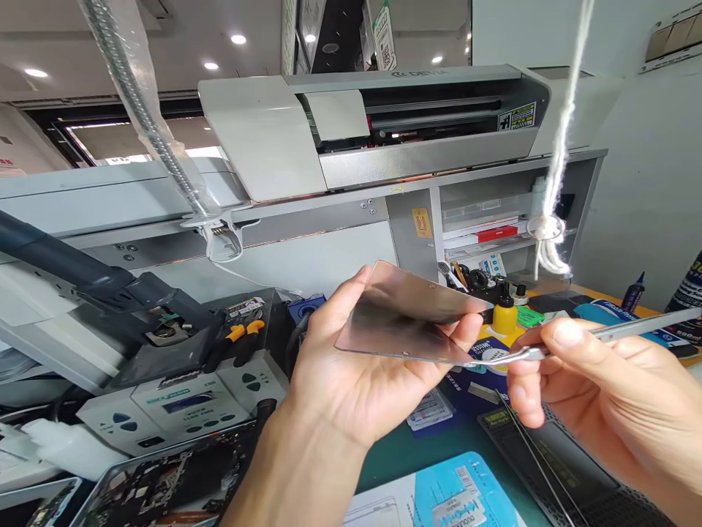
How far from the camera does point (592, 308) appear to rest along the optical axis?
0.37m

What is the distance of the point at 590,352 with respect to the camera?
9.7cm

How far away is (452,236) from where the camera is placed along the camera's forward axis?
37.4 cm

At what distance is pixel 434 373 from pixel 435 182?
11.54 inches

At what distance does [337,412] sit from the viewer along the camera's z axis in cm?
12.3

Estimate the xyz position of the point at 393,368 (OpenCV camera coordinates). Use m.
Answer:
(0.029, 0.095, 0.157)

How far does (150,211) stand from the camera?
0.29 meters

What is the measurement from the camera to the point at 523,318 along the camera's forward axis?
40.3cm

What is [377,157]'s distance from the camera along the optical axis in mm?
277

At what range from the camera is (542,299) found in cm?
43.6

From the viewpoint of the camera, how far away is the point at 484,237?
0.37 metres

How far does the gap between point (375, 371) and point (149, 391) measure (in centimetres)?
28.5

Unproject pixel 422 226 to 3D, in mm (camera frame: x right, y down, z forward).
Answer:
(117, -80, 372)

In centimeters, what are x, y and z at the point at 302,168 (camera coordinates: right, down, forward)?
(-5.2, -13.7, 26.2)
